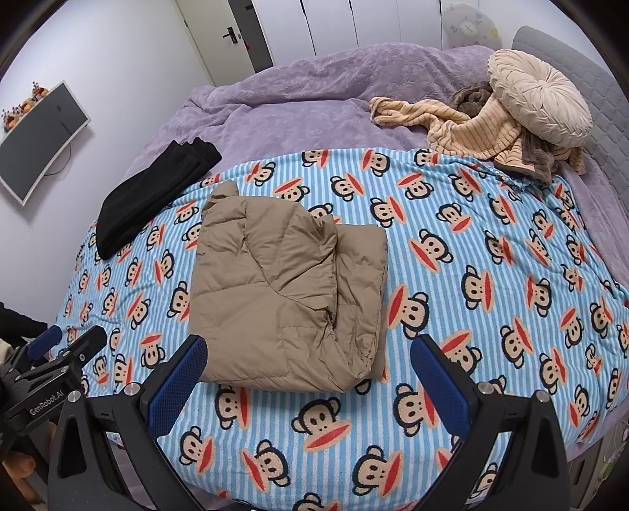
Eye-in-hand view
Q1. If I drew a straight line from the spot at (135, 250) to the spot at (123, 295), how long would it be, in inches?
A1. 5.1 in

Q2. How far is the spot at (355, 470) from where the picture was taken, in inches?
A2. 9.7 in

Q3. Which is closer to where the photo was taken from, the spot at (278, 382) or the spot at (366, 206)?
A3. The spot at (278, 382)

Q4. Of the spot at (288, 390) and the spot at (135, 250), is the latter farther from the camera? Return a boolean.
A4. True

Q5. depth of the spot at (123, 295)
(in inches)
A5. 19.2 in

